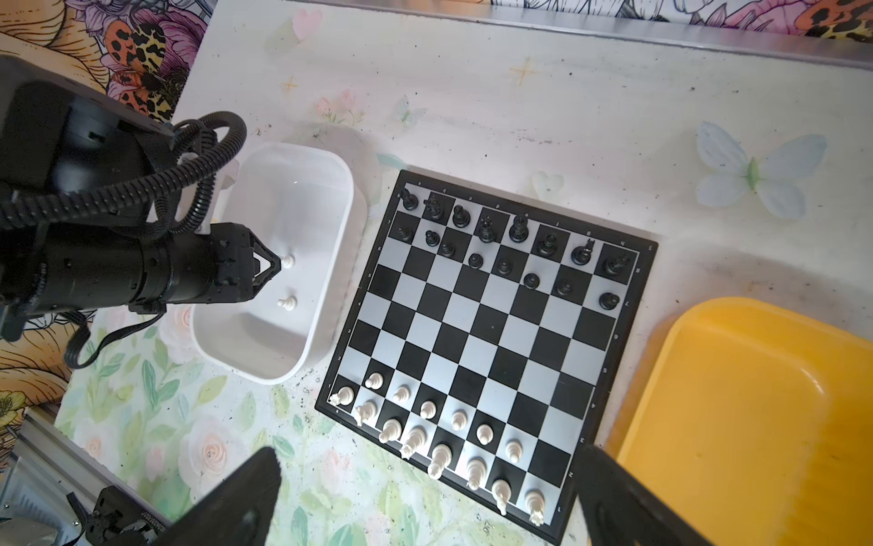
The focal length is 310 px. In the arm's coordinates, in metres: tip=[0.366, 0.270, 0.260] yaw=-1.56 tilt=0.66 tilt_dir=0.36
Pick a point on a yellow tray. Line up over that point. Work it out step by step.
Yellow tray: pixel (747, 442)
Where the gripper would land: (482, 373)
Offset right in the image ≈ 0.228 m
Offset up in the image ≈ -0.051 m
Image right, in the arm's axes = (cos(yaw), sin(yaw)) = (cos(-1.56), sin(-1.56)) = (0.011, -1.000)
Image up, in the arm's axes = (-sin(yaw), cos(yaw)) = (1.000, 0.011)
Move = offset right × image right + offset up × image up = 0.228 × (0.011, -1.000) + (-0.051) × (1.000, 0.011) = (-0.048, -0.229) m
New position = tip + move = (0.366, 0.270) + (-0.048, -0.229) = (0.318, 0.041) m
Length of the move = √((-0.048)² + (-0.229)²) = 0.234 m
Lined up before the move (within 0.02 m)? 0.234 ≥ 0.02, so no
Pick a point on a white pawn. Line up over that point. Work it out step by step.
White pawn: pixel (341, 399)
Where the gripper would land: (482, 373)
Offset right in the image ≈ -0.149 m
Offset up in the image ≈ -0.026 m
Image right, in the arm's axes = (cos(yaw), sin(yaw)) = (cos(-1.56), sin(-1.56)) = (0.011, -1.000)
Image up, in the arm's axes = (-sin(yaw), cos(yaw)) = (1.000, 0.011)
Move = offset right × image right + offset up × image up = -0.149 × (0.011, -1.000) + (-0.026) × (1.000, 0.011) = (-0.028, 0.149) m
New position = tip + move = (0.366, 0.270) + (-0.028, 0.149) = (0.338, 0.419) m
Length of the move = √((-0.028)² + 0.149²) = 0.152 m
Lined up before the move (within 0.02 m)? 0.152 ≥ 0.02, so no
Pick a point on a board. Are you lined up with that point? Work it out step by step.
Board: pixel (495, 347)
Where the gripper would land: (482, 373)
Offset right in the image ≈ 0.014 m
Offset up in the image ≈ 0.024 m
Image right, in the arm's axes = (cos(yaw), sin(yaw)) = (cos(-1.56), sin(-1.56)) = (0.011, -1.000)
Image up, in the arm's axes = (-sin(yaw), cos(yaw)) = (1.000, 0.011)
Move = offset right × image right + offset up × image up = 0.014 × (0.011, -1.000) + 0.024 × (1.000, 0.011) = (0.024, -0.014) m
New position = tip + move = (0.366, 0.270) + (0.024, -0.014) = (0.390, 0.256) m
Length of the move = √(0.024² + (-0.014)²) = 0.028 m
Lined up (within 0.02 m)? 0.028 ≥ 0.02, so no
